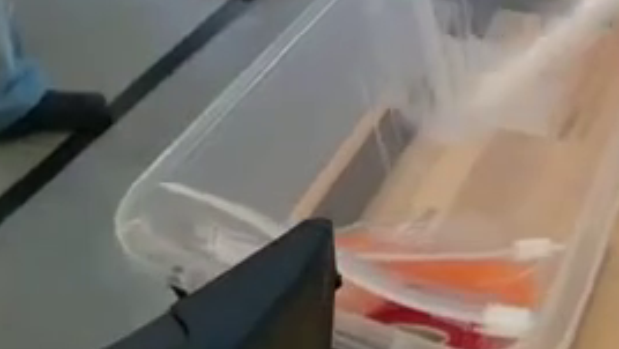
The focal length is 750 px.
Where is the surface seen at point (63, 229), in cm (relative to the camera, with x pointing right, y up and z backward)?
(-50.2, -11.1, -162.4)

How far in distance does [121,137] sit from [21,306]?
483 mm

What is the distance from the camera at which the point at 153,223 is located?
1.075ft

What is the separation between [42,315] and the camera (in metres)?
1.465

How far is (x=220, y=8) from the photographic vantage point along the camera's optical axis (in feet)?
7.218

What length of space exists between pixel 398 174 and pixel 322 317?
42.4 centimetres

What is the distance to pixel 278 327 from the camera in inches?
3.11

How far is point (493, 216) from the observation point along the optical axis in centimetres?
48.0

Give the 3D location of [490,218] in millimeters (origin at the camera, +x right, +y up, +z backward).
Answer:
(118, -28, -478)

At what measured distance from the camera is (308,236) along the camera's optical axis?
3.87 inches

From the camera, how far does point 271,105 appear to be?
1.280 ft

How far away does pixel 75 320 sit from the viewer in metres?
1.446

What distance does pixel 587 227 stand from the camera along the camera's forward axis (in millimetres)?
278

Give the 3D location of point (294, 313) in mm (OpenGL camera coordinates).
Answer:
(-1, -15, -84)

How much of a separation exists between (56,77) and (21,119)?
0.817 ft

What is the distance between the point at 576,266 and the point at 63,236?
1.476 meters
